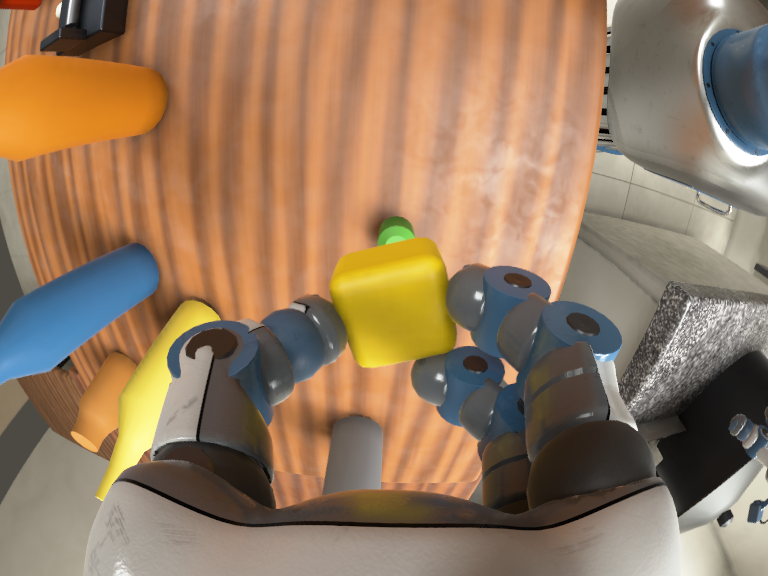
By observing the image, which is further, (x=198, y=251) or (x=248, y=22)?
(x=198, y=251)

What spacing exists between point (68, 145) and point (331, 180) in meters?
0.282

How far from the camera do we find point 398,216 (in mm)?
358

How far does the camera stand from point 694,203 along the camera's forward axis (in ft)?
3.806

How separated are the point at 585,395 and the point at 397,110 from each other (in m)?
0.325

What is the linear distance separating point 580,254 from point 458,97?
96.0cm

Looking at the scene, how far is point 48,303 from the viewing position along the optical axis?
0.676 ft

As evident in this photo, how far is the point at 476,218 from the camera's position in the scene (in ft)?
1.169

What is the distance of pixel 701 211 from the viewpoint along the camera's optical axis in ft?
3.854

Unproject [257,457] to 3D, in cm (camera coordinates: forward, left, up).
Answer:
(5.7, 2.6, -3.5)

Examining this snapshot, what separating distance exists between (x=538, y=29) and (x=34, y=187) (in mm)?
813

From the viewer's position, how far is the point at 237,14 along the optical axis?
242 mm

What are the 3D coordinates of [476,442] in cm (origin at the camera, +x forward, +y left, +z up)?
(56.2, -17.9, -29.9)

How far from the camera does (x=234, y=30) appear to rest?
25.2 centimetres

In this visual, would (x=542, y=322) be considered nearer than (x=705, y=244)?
Yes

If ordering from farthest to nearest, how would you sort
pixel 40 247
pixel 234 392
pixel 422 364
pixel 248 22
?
pixel 40 247
pixel 248 22
pixel 422 364
pixel 234 392

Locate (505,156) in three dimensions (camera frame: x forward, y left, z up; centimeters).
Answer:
(32.0, -13.3, 14.4)

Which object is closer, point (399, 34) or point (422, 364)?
point (422, 364)

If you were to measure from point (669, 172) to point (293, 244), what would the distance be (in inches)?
21.17

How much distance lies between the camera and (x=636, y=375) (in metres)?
0.557

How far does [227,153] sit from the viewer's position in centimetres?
32.3

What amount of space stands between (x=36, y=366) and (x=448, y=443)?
0.644 m

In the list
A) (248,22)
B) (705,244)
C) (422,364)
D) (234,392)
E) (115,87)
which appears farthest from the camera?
(705,244)
